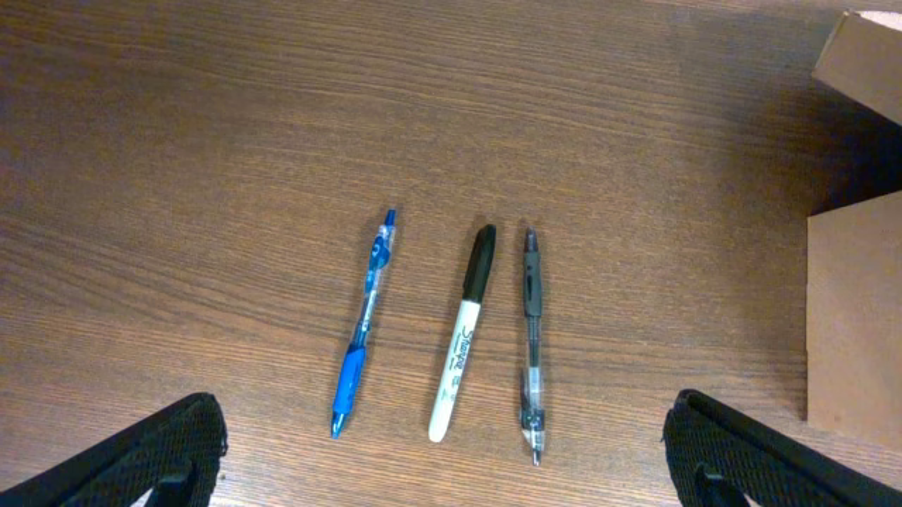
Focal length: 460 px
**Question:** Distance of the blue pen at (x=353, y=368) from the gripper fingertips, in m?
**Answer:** approx 0.19 meters

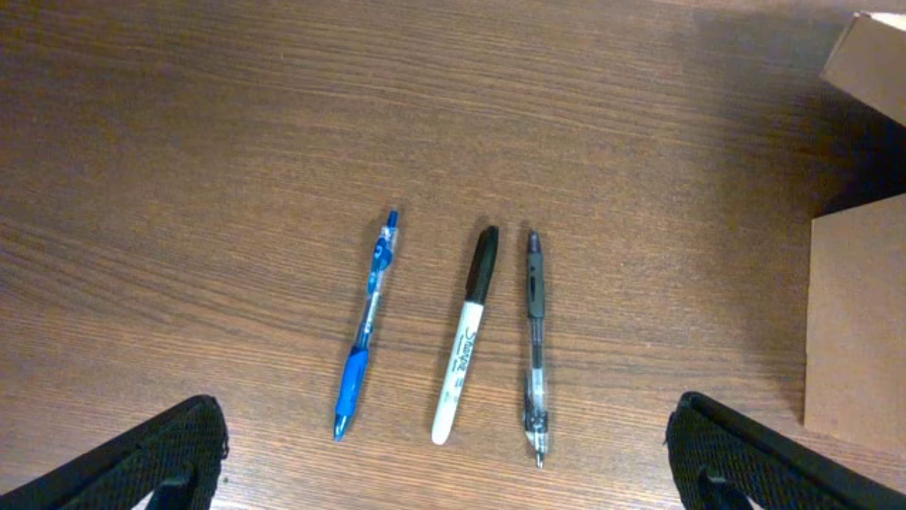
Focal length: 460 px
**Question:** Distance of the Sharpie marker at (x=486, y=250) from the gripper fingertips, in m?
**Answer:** approx 0.20 meters

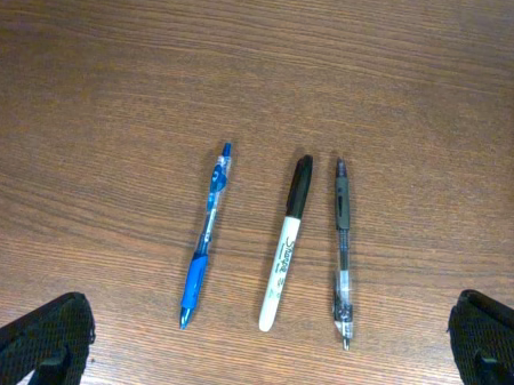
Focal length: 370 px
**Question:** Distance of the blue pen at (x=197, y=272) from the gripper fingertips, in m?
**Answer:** approx 0.19 meters

